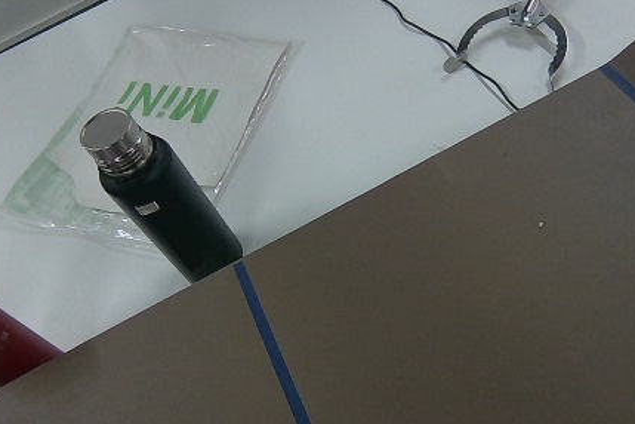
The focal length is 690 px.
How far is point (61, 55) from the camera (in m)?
1.062
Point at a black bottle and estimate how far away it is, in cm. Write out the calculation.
Position in the image: (142, 175)
Opposite edges: (128, 215), (187, 172)
Apparent size = sqrt((187 - 128)**2 + (215 - 172)**2) = 73 px
Real size ~ 6.5 cm
Depth = focal length * real size / apparent size = 690 * 6.5 / 73 = 61.4 cm
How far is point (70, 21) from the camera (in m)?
1.109
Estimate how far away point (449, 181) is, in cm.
63.7
